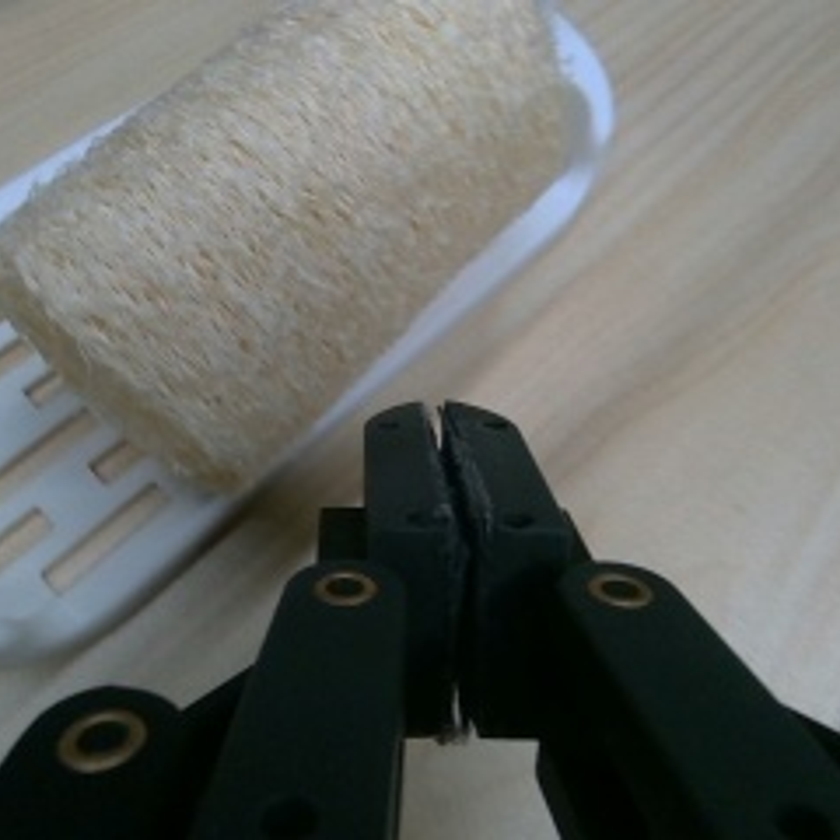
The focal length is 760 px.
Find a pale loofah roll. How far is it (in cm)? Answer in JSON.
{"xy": [225, 260], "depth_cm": 8.8}
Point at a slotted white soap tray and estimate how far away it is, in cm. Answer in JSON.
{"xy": [8, 526], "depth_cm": 11.9}
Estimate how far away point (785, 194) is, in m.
0.163
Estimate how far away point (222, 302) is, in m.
0.088
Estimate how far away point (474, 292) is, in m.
0.140
